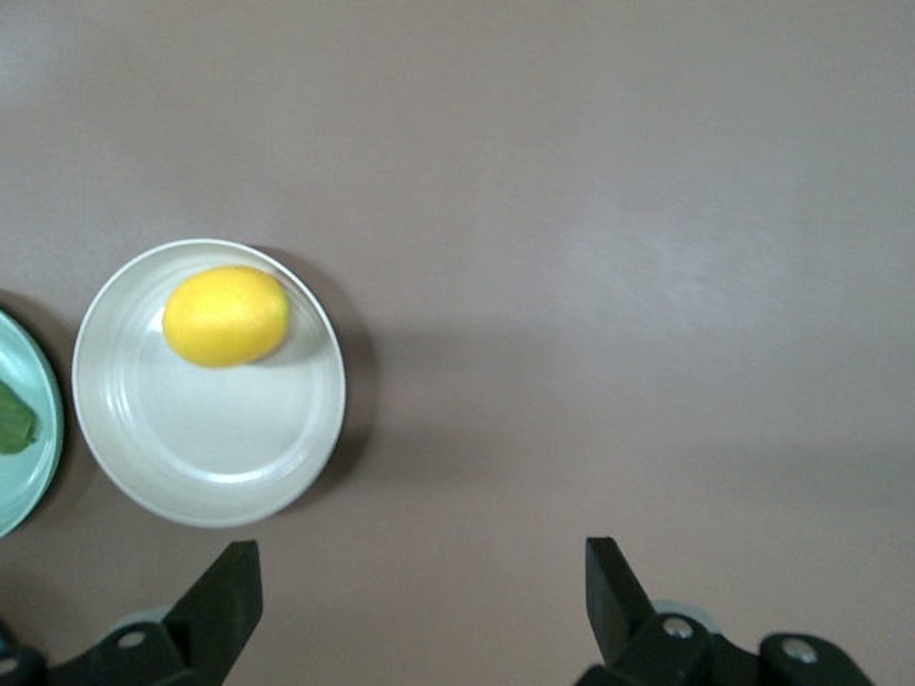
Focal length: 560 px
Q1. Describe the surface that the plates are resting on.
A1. A plain, smooth greyish-beige surface

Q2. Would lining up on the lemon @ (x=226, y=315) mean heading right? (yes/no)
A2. No

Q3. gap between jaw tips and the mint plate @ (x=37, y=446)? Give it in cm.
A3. About 39.5 centimeters

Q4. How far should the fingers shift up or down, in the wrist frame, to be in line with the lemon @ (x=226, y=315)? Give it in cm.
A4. 5.8 centimeters up

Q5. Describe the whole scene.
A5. A yellow lemon sits on a white plate on the left side of a plain surface. Next to it, cut off by the left edge, is a mint-coloured plate with a green item on it. Two black gripper fingers reach in from the bottom, and the right side of the surface is empty.

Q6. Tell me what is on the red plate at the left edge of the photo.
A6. The plate at the left edge is mint-coloured rather than red, and it has a green item on it.

